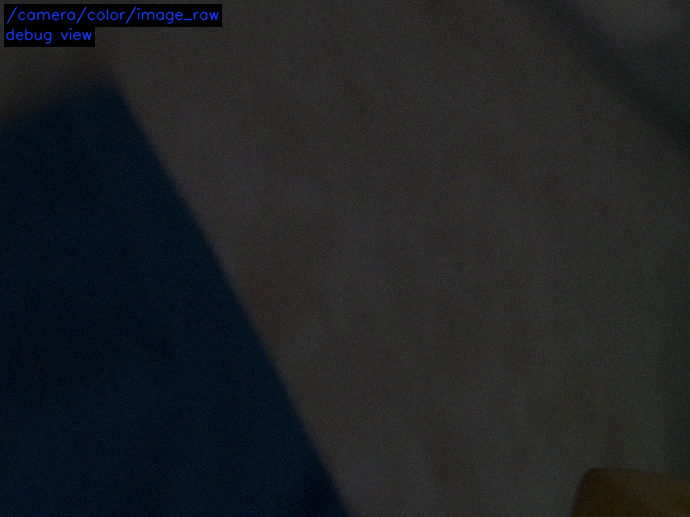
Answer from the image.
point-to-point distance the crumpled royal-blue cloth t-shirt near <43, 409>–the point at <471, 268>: 241 millimeters.
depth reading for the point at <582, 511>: 100 millimeters.
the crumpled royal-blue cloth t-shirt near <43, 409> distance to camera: 238 millimeters.
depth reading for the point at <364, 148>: 372 millimeters.
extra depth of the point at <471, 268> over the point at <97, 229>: 169 millimeters.
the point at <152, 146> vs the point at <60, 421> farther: The point at <152, 146>.
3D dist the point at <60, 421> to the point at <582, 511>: 178 millimeters.
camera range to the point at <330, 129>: 355 millimeters.
